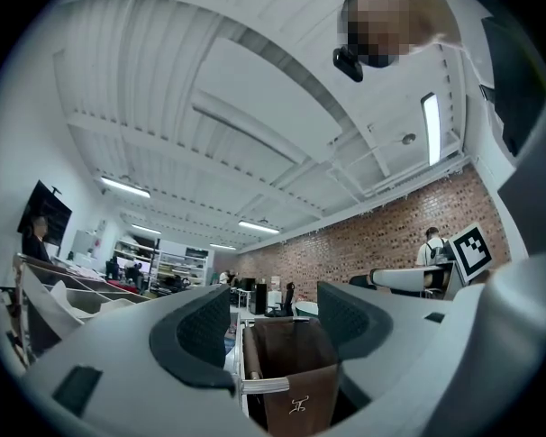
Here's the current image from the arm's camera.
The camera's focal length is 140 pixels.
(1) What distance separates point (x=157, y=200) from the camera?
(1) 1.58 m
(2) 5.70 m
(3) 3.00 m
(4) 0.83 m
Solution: (3)
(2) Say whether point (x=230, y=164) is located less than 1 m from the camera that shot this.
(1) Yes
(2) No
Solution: (2)
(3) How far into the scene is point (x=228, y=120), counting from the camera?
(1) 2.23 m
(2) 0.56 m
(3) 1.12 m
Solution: (3)
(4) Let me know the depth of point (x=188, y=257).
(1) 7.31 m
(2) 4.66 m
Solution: (2)
